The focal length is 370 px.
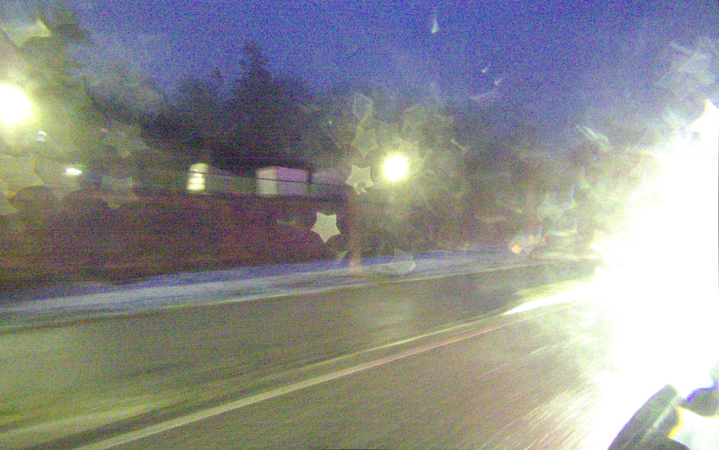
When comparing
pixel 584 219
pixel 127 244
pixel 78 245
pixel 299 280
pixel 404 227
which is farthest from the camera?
pixel 584 219

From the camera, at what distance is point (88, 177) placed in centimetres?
1700

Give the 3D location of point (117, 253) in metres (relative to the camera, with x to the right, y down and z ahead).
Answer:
(-9.10, 1.21, 14.28)

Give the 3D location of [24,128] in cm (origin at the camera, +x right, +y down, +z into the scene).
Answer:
(-2834, -760, 3189)

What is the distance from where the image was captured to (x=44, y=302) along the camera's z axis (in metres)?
7.60

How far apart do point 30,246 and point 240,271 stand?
263 inches

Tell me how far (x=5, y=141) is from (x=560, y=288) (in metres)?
37.0

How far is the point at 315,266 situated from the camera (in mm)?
15538

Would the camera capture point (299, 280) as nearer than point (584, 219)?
Yes

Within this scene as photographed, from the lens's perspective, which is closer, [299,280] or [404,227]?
[299,280]

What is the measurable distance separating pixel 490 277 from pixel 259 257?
511 inches

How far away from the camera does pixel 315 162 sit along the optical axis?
1099 centimetres

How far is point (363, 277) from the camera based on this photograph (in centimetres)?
1063

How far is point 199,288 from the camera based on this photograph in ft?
30.3

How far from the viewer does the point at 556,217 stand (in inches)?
1283

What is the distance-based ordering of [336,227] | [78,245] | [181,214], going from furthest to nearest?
[336,227], [181,214], [78,245]

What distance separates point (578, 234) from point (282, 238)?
966 inches

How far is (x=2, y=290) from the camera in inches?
370

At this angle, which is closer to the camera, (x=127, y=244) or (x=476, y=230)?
(x=127, y=244)

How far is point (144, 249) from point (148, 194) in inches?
86.3

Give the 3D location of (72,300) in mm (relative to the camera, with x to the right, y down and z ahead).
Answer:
(-5895, 1604, 7759)

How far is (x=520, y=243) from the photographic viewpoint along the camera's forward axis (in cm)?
2817

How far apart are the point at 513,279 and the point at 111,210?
14.3 meters
